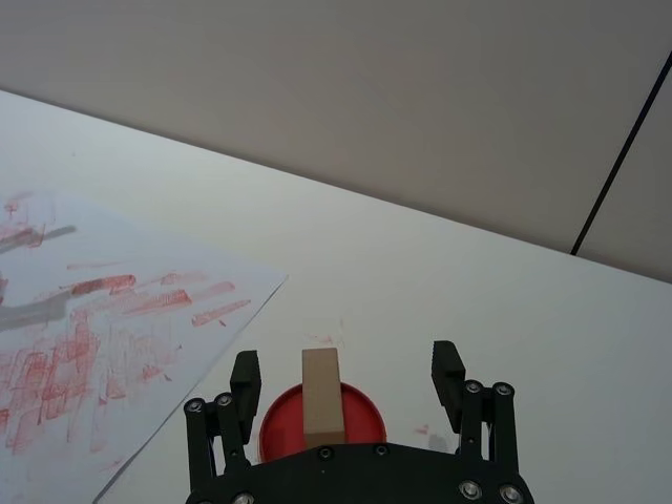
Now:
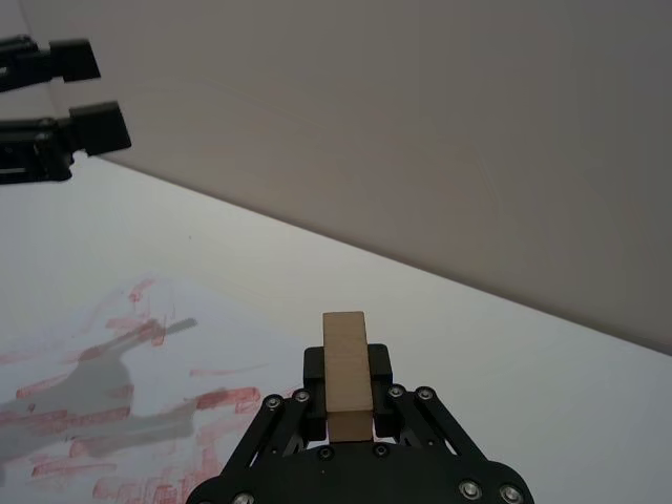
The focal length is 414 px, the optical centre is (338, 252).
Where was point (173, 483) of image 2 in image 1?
[45, 351]
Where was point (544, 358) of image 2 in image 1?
[400, 240]
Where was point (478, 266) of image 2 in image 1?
[354, 169]
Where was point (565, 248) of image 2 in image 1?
[423, 145]
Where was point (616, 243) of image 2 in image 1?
[463, 137]
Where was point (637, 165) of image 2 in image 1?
[474, 62]
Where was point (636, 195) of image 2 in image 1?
[475, 91]
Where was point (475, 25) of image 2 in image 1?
out of view
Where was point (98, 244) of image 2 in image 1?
out of view
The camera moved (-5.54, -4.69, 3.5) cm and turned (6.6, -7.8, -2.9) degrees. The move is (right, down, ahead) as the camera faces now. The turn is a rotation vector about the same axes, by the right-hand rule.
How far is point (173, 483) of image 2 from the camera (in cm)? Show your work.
Match in image 1: (45, 351)
Lens distortion: small
Corrected for the turn = (45, 351) rotated by (-6.6, 7.8, 2.9) degrees = (110, 380)
Parallax in y = 380 - 483 = -103 px
Pixels from centre = 380 - 252 = 128 px
Depth = (focal length * move down - pixels from centre * move ahead) / parallax = (414 * (-4.69) - 128 * 3.5) / (-103) = (-1941.66 - 448) / (-103) = -2389.66 / (-103) = 23.2 cm
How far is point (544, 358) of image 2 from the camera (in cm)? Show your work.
Match in image 1: (400, 240)
Lens distortion: small
Corrected for the turn = (400, 240) rotated by (-6.6, 7.8, 2.9) degrees = (459, 293)
Parallax in x = 459 - 544 = -85 px
Pixels from centre = 459 - 338 = 121 px
Depth = (focal length * move right - pixels from centre * move ahead) / parallax = (414 * (-5.54) - 121 * 3.5) / (-85) = (-2293.56 - 423.5) / (-85) = -2717.06 / (-85) = 32.0 cm
